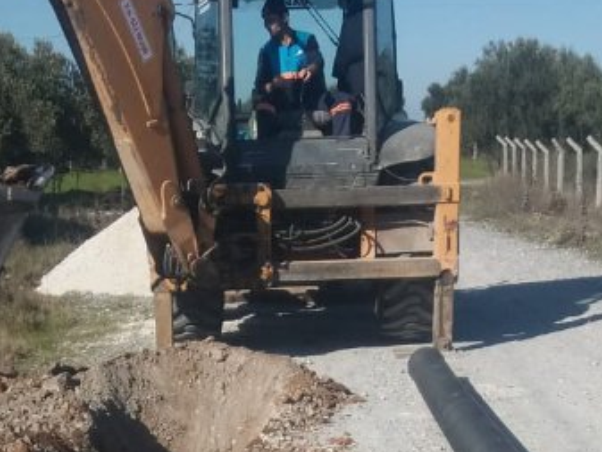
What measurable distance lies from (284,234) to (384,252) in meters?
0.84

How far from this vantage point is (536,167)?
118 ft

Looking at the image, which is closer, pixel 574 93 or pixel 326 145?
pixel 326 145

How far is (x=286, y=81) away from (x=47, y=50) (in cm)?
2516

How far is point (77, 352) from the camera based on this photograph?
37.4ft

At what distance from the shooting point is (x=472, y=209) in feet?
104

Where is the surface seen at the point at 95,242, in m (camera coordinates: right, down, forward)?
(-2.90, 0.23, 16.74)

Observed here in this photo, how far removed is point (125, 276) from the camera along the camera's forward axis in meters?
15.6

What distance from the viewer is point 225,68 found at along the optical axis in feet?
32.6

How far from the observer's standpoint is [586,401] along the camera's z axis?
8.25 meters

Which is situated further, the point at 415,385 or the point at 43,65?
the point at 43,65

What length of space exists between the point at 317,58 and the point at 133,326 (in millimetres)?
4260

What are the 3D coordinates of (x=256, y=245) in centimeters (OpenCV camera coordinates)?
(-36, 16, 965)

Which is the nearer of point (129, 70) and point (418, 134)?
point (129, 70)

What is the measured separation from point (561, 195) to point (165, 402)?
21168 millimetres

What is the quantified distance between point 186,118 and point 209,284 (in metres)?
1.45

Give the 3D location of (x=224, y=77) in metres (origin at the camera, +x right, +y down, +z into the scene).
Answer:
(-0.64, -1.24, 9.95)

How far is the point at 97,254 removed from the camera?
53.3 ft

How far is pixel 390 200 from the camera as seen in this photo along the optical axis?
31.2ft

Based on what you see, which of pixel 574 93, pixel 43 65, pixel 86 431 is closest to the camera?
pixel 86 431

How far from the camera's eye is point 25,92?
2855 cm

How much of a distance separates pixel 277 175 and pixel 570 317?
3.88m

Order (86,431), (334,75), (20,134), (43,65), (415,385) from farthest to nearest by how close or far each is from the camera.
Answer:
(43,65) → (20,134) → (334,75) → (415,385) → (86,431)
